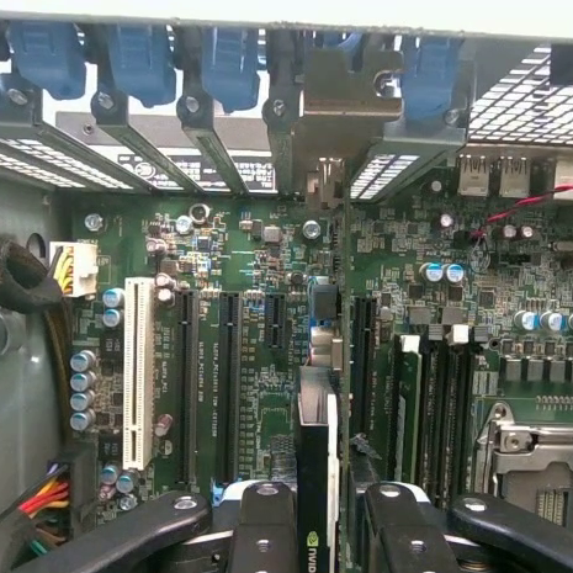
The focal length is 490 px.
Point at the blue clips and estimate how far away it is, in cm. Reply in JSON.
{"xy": [139, 56], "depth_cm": 9.7}
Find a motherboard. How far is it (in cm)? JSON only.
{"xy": [495, 284], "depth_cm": 22.6}
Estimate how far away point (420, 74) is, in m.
0.100
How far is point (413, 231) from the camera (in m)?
0.224
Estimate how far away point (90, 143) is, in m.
0.139
